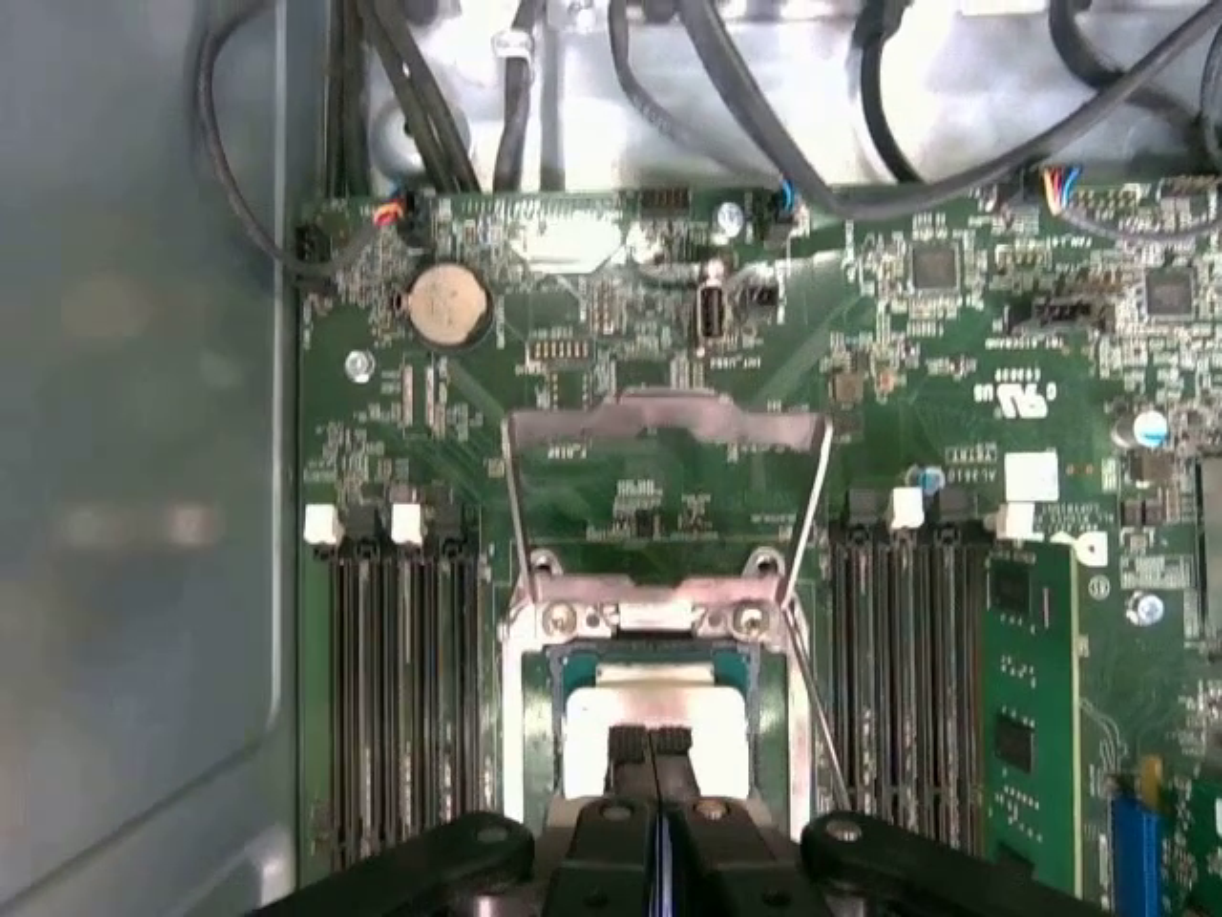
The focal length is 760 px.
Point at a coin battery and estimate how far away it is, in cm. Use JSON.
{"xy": [445, 302], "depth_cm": 18.7}
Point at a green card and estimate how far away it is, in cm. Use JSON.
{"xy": [1033, 707], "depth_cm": 16.2}
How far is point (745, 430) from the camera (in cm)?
14.1
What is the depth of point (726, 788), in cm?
17.5
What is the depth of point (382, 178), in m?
0.212
